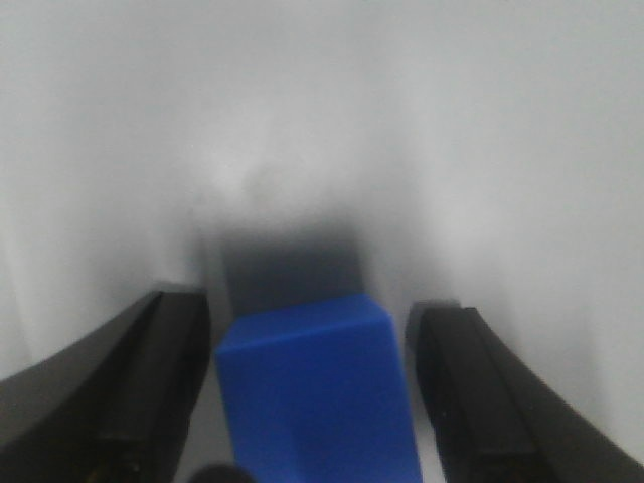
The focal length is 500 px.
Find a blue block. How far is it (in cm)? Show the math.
Position in the image: (312, 377)
Edge pixels: (228, 418), (405, 385)
Size in the image = sqrt((405 - 228)^2 + (418 - 385)^2) = 180 px
Physical size: about 3.6 cm
Distance = focal length * physical size / size in the image = 500 * 3.6 / 180 = 10.0 cm
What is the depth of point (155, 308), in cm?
11.3
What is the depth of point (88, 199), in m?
0.133
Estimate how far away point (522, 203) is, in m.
0.139
